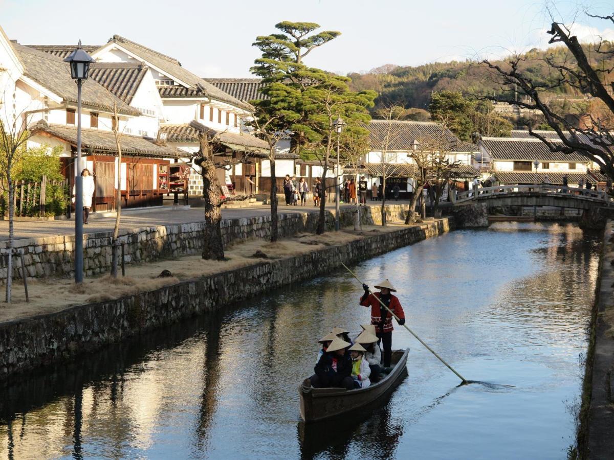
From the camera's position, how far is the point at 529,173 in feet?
255

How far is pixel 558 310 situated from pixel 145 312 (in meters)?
12.5

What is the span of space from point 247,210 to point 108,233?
19770 mm

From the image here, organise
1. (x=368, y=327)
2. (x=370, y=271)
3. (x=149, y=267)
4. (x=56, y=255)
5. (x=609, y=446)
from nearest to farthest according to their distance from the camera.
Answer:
(x=609, y=446), (x=368, y=327), (x=56, y=255), (x=149, y=267), (x=370, y=271)

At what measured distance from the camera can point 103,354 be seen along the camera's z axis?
14.9m

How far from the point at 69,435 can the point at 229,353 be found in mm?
5695

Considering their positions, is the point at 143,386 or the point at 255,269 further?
the point at 255,269

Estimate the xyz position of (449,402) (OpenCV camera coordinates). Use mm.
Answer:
(2450, 2969, 12961)

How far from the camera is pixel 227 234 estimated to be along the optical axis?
27.7 meters

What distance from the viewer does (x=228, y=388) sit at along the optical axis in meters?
13.5

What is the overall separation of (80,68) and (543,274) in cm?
2180

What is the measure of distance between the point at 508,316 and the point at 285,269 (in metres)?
7.83

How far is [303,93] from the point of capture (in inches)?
1879

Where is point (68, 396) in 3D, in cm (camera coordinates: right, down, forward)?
(-399, 280, 1263)

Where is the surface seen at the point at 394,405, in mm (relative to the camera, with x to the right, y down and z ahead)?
(1473, 2950, 12656)

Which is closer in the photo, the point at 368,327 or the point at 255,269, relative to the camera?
the point at 368,327

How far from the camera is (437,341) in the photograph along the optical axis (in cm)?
1781

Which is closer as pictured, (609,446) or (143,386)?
(609,446)

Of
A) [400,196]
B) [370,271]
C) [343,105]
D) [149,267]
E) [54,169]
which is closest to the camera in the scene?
[149,267]

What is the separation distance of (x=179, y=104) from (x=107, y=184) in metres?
12.3

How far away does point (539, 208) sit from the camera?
69.6 m

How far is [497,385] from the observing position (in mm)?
14031

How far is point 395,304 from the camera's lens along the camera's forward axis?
13867 mm
